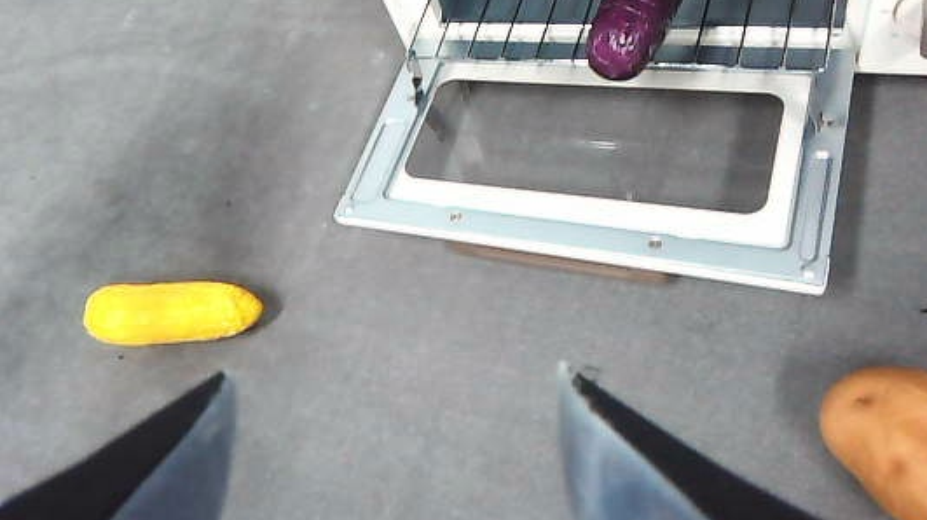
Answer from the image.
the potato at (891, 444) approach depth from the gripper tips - 18.6 cm.
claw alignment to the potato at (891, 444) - 21.4 cm to the right, 13.8 cm down.
